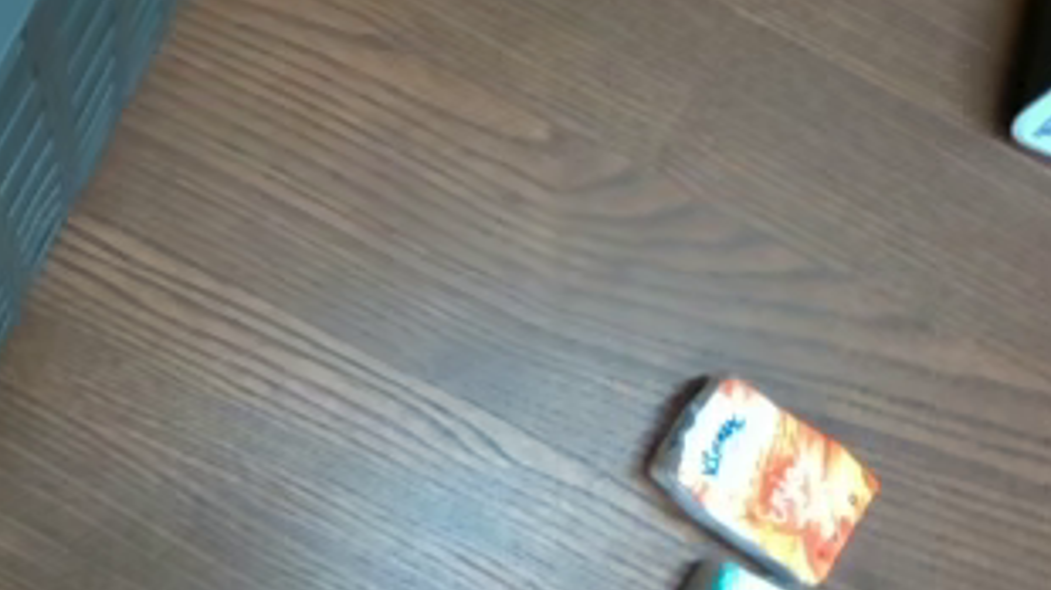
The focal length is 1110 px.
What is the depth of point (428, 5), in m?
0.463
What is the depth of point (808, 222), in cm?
47.4
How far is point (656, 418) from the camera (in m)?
0.449
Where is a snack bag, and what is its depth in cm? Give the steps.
Location: (767, 479)
Endpoints: (677, 420), (845, 534)
Size in pixels = √((845 - 677)² + (534 - 420)²) = 203 px
Physical size ≈ 7.7 cm
Distance from the camera = focal length × physical size / size in pixels = 1110 × 7.7 / 203 = 42.1 cm
